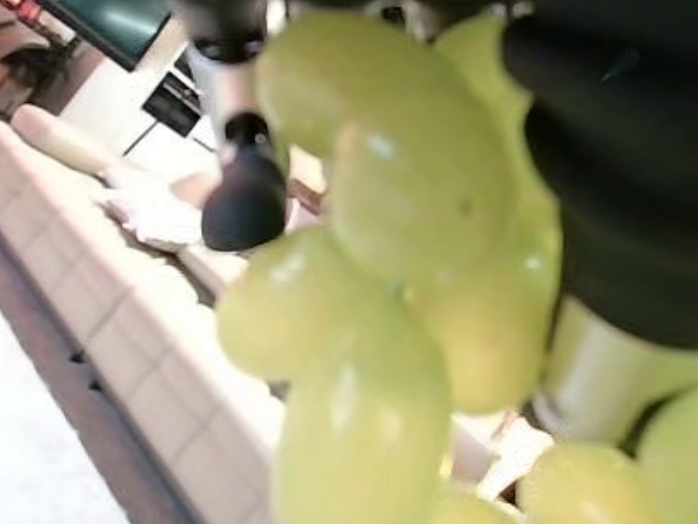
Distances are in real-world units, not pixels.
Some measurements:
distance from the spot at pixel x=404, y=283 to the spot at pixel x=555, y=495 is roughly forty-three millimetres
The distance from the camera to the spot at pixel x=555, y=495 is eighty-four millimetres.
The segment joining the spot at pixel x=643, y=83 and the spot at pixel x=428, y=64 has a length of forty-two millimetres.
